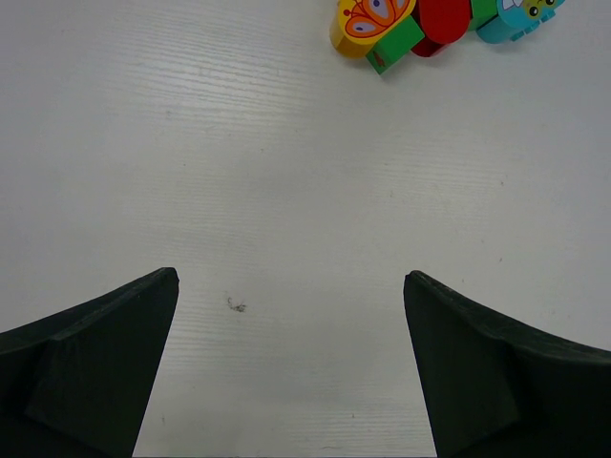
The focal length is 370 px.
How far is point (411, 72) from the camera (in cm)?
30.0
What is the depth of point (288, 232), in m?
0.305
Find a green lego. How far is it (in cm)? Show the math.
Pixel: (406, 35)
Opposite edges: (386, 35), (403, 54)
Apparent size = sqrt((403 - 386)**2 + (54 - 35)**2) = 25 px
Physical size ~ 1.8 cm
Distance from the camera = focal length * physical size / apparent size = 370 * 1.8 / 25 = 26.6 cm
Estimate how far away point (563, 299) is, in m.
0.342
